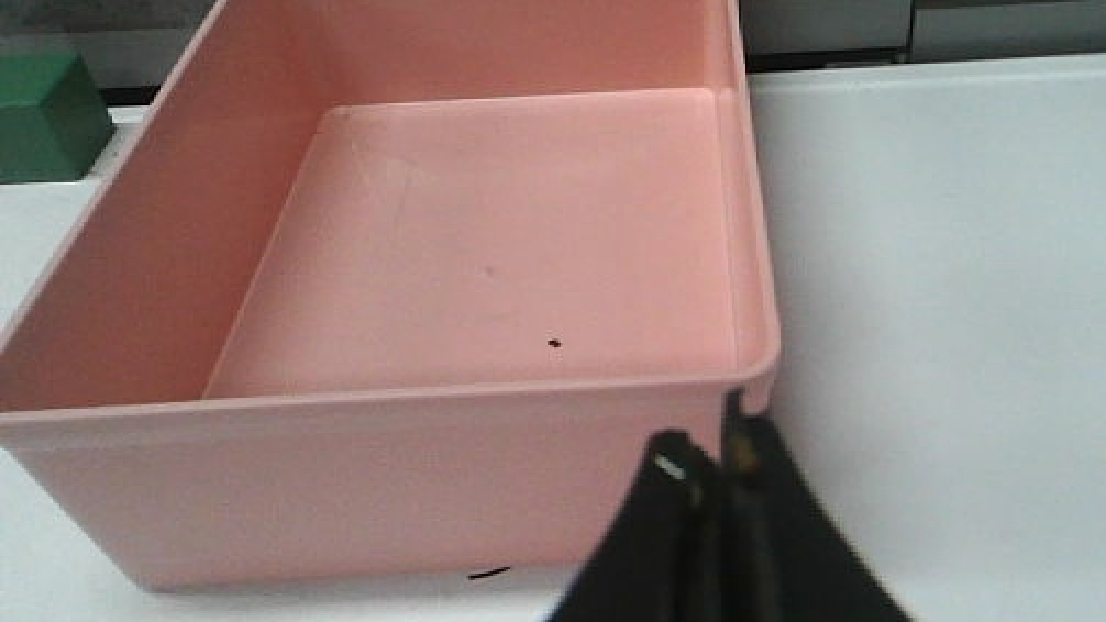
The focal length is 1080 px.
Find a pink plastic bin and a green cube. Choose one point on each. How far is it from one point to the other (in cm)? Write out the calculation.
Pink plastic bin: pixel (423, 245), depth: about 50.8 cm
Green cube: pixel (56, 128), depth: about 54.9 cm
Difference across the image: about 20.2 cm
Depth difference = 54.9 - 50.8 = 4.1 cm
Straight-line distance = sqrt(difference across the image^2 + depth difference^2) = sqrt(20.2^2 + 4.1^2) = 20.6 cm
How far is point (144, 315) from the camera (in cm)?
40.2
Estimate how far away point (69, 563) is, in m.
0.39
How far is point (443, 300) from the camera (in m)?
0.48
